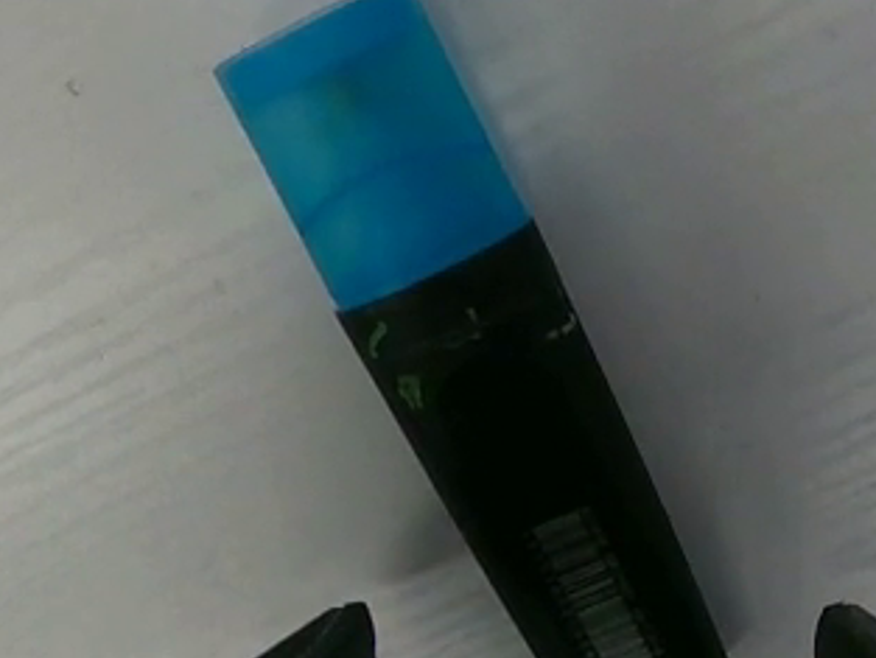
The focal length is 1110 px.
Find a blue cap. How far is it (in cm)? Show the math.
Position in the image: (359, 119)
Endpoints: (309, 21), (436, 273)
Size in pixels = √((436 − 309)² + (273 − 21)²) = 282 px
True size ≈ 3.1 cm
Distance from the camera = focal length × true size / size in pixels = 1110 × 3.1 / 282 = 12.2 cm
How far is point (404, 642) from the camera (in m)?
0.16
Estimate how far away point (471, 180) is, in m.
0.13
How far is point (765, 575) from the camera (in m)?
0.16
